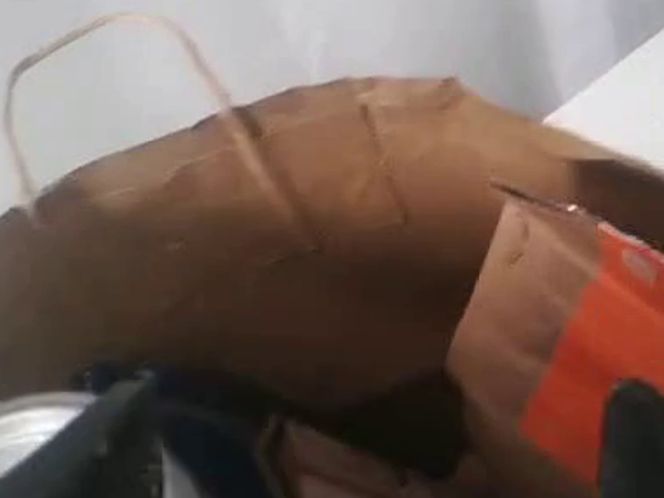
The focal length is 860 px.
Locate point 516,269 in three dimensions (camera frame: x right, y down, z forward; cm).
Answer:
(5.0, 0.6, 23.0)

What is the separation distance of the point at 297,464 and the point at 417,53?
45.8 cm

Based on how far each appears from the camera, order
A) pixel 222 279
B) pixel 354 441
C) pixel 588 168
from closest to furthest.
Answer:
pixel 588 168
pixel 222 279
pixel 354 441

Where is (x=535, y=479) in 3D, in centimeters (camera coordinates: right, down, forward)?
(6.1, 6.9, 25.7)

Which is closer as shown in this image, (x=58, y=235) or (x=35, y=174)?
(x=58, y=235)

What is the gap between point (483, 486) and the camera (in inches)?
12.29

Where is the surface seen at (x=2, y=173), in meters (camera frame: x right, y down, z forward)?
(-0.188, -0.042, 0.501)

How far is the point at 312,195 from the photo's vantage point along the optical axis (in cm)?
27.3

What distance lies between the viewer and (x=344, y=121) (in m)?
0.26

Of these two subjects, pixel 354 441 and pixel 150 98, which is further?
pixel 150 98

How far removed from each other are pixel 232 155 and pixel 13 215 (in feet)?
0.21

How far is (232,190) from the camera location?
268mm

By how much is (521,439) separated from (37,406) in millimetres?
144

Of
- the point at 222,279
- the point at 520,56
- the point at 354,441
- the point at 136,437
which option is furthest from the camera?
the point at 520,56

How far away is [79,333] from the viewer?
0.897ft

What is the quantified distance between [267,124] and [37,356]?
0.10 m

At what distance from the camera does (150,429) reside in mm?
115

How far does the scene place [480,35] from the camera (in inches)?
27.02

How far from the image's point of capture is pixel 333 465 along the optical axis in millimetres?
265

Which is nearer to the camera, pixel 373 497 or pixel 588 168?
pixel 588 168

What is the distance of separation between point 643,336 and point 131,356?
0.546 feet

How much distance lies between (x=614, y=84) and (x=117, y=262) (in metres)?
0.51

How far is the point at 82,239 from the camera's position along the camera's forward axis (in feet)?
0.86
